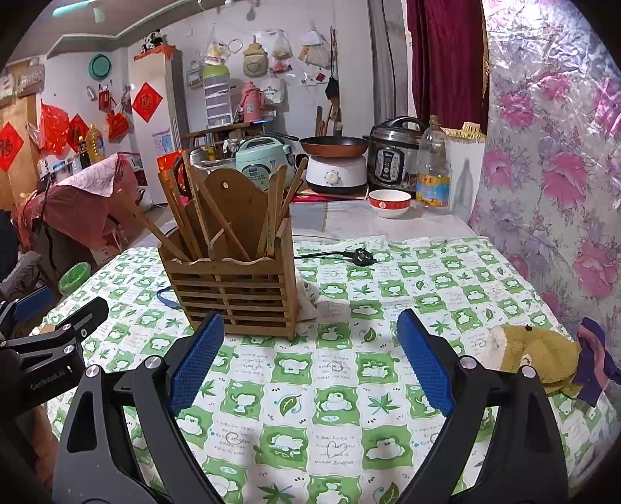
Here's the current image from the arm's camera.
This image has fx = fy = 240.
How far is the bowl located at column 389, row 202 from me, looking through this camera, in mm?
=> 597 mm.
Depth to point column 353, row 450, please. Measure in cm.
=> 14.7 cm.
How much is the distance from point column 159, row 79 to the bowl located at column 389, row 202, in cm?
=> 245.0 cm.
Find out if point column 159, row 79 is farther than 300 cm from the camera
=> No.
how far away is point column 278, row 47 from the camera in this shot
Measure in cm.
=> 168.5 cm.
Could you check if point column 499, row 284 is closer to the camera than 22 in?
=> Yes.
